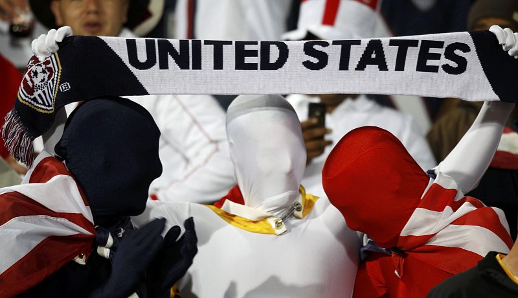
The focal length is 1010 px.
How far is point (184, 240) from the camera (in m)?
2.186
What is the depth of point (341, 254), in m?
2.388
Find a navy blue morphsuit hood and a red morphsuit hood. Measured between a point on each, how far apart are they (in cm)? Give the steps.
Navy blue morphsuit hood: at (112, 155), depth ≈ 212.6 cm
Red morphsuit hood: at (373, 183), depth ≈ 217.4 cm
Offset across the image ≈ 56.0 cm
Depth offset = 217.4 - 212.6 = 4.8 cm
Distance = √(offset across the image² + depth offset²) = √(56.0² + 4.8²) = 56.2 cm
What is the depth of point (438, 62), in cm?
227.1
